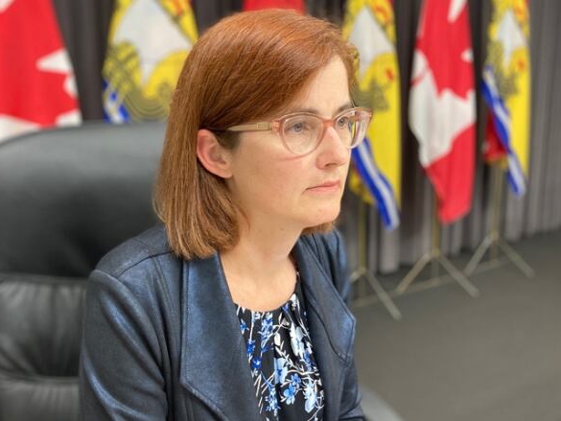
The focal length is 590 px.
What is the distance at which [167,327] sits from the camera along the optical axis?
895 millimetres

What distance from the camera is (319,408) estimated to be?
107cm

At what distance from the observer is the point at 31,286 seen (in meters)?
1.06

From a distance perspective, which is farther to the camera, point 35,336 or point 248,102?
point 35,336

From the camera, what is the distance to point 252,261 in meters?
1.02

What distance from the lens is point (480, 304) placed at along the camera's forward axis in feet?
11.0

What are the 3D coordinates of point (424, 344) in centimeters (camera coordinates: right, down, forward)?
(69, 65, 288)

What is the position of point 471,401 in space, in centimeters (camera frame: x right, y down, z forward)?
(77, 77, 240)

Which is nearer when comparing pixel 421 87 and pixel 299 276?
pixel 299 276

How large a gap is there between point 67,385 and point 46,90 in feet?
4.40

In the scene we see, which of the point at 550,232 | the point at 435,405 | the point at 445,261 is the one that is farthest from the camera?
the point at 550,232

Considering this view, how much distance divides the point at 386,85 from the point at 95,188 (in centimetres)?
219

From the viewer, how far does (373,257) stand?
369 cm

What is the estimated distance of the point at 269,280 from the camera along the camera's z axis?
1.05 metres

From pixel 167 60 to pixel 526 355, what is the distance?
81.7 inches

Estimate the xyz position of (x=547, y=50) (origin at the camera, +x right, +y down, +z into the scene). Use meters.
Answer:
(1.88, -1.13, 4.25)

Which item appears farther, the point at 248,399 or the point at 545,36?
the point at 545,36

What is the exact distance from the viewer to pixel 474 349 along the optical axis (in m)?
2.84

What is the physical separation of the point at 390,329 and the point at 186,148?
237 centimetres

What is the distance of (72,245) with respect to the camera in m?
1.08

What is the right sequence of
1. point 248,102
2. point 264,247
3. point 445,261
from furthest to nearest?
1. point 445,261
2. point 264,247
3. point 248,102

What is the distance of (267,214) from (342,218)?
8.21ft

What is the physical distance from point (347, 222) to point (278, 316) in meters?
2.45
